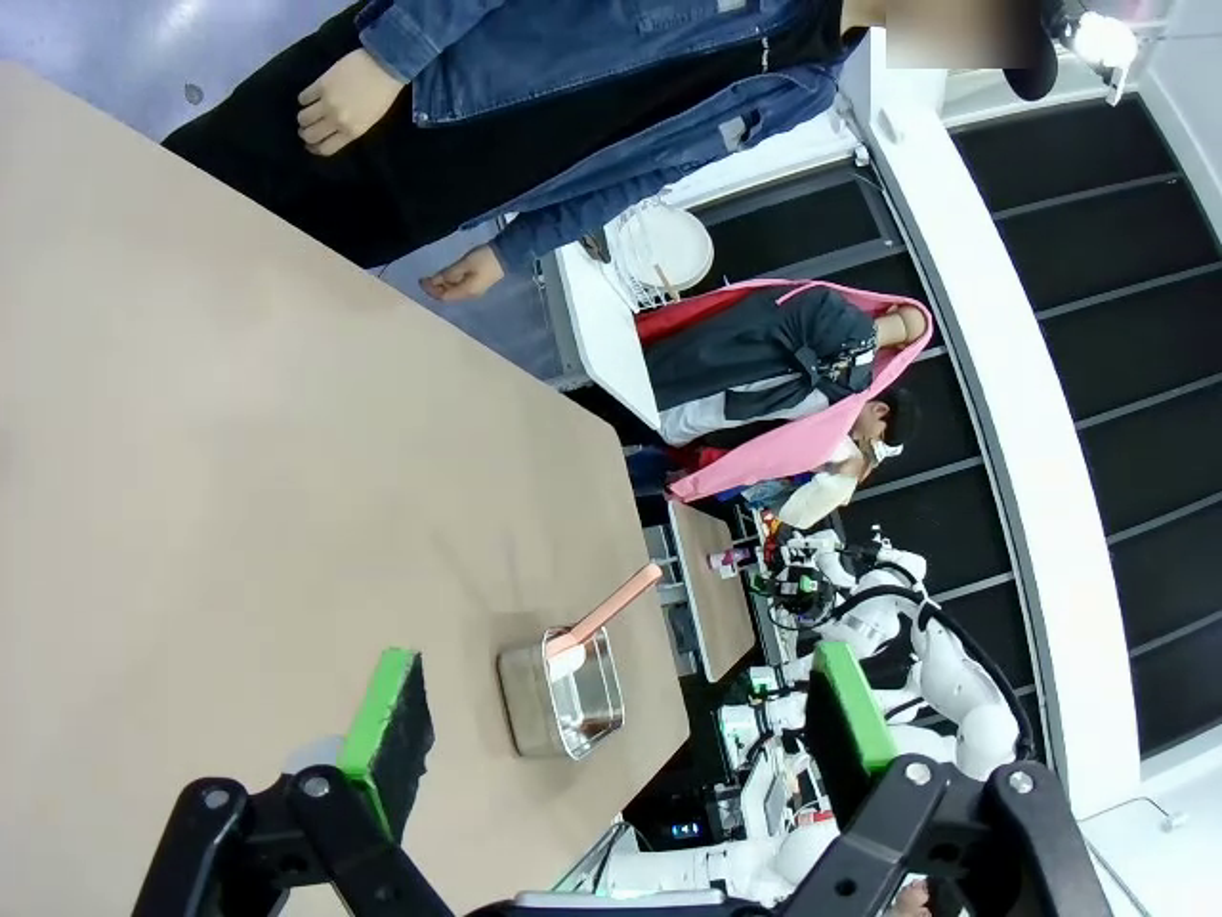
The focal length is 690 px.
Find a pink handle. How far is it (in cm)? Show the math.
Location: (652, 572)
Endpoints: (547, 656), (660, 568)
Apparent span = sqrt((660 - 547)^2 + (656 - 568)^2) = 143 px
Real span: about 13.6 cm
Distance from the camera = focal length * real span / apparent span = 690 * 13.6 / 143 = 65.6 cm
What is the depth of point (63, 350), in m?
0.278
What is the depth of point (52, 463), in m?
0.260
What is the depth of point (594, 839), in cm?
69.7
